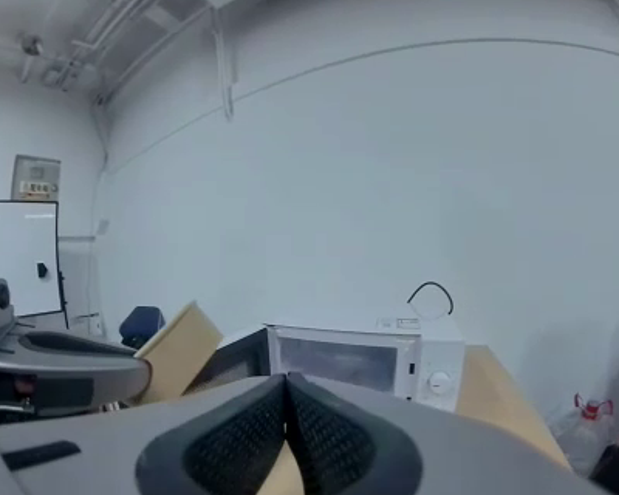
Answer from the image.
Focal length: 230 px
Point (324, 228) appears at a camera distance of 39.9 inches.
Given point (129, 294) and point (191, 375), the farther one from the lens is point (129, 294).
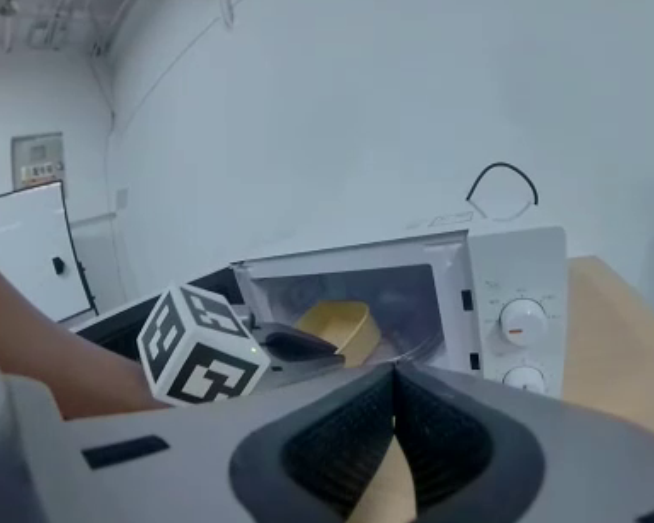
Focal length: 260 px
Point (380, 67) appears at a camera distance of 25.5 inches.
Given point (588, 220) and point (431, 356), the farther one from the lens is point (588, 220).
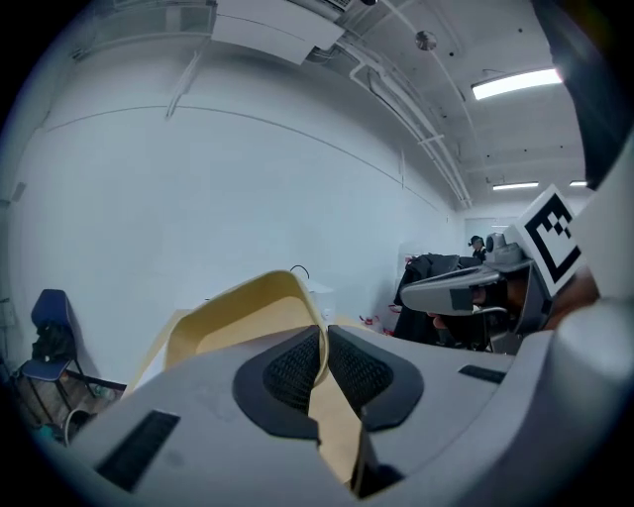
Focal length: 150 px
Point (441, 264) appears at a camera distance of 29.5 inches.
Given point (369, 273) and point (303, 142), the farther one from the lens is point (369, 273).
